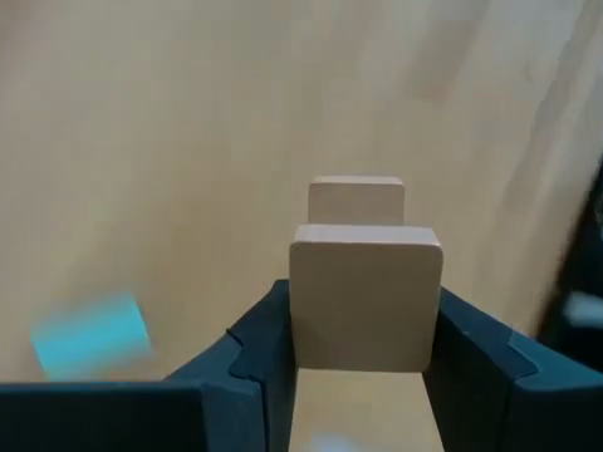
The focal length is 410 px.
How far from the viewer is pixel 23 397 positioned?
3.5 cm

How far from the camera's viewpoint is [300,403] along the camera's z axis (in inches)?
12.28

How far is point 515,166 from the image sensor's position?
1.252 ft

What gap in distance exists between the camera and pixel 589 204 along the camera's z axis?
0.405 metres

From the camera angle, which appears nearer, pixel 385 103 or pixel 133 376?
pixel 133 376

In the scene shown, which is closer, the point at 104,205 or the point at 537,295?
the point at 104,205

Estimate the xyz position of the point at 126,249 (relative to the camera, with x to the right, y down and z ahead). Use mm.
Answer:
(-118, 16, 277)

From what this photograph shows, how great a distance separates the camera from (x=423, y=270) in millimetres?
85

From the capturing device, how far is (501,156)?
1.235 ft

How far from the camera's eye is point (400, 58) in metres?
0.344

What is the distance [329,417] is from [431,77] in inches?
11.77

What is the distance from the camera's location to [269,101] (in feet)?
1.013

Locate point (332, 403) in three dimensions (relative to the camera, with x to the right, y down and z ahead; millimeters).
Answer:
(25, 141, 319)

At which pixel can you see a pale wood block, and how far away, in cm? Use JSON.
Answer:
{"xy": [363, 295], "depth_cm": 8.7}

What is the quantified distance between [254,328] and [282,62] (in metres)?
0.277

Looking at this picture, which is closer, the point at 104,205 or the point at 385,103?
the point at 104,205

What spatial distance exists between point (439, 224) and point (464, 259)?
0.137 ft

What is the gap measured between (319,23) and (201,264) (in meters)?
0.209

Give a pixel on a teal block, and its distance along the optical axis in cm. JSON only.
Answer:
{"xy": [92, 338], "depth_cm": 26.9}
